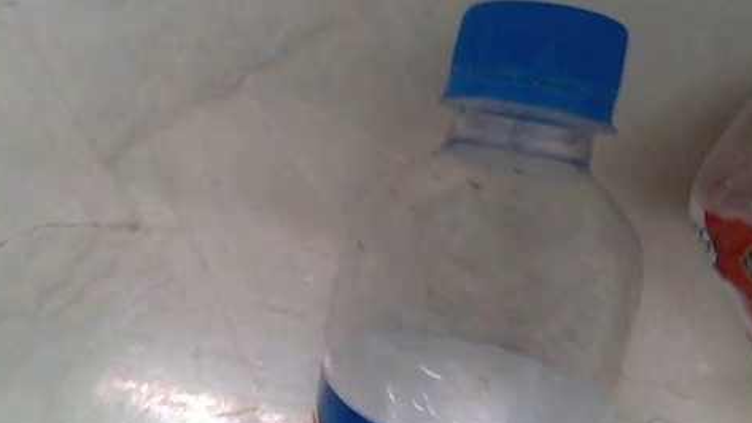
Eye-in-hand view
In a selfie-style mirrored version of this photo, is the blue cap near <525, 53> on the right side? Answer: no
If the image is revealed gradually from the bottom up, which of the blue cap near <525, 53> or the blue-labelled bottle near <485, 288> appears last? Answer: the blue cap
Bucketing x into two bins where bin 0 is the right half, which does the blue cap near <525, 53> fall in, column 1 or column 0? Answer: column 0
